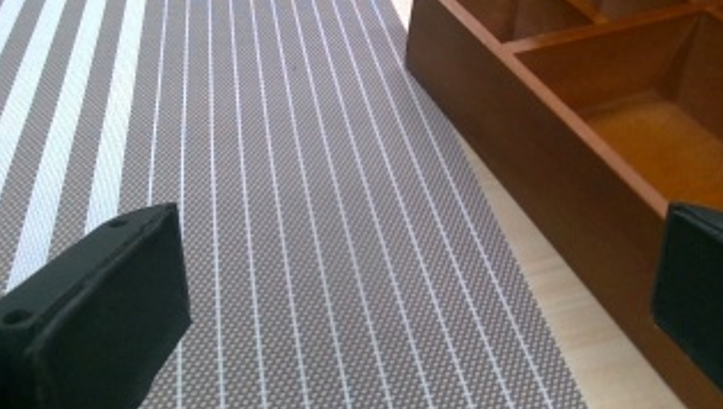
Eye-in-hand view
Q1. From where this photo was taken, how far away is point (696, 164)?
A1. That's 23.7cm.

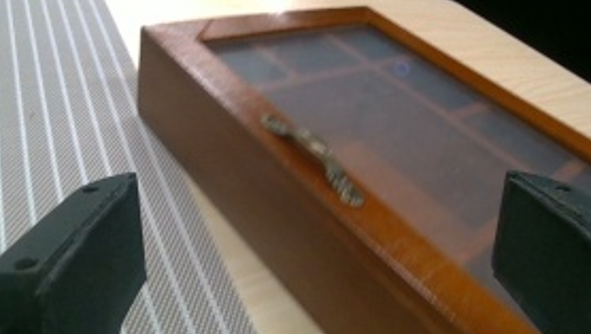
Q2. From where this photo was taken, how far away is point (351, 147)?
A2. That's 22.4cm.

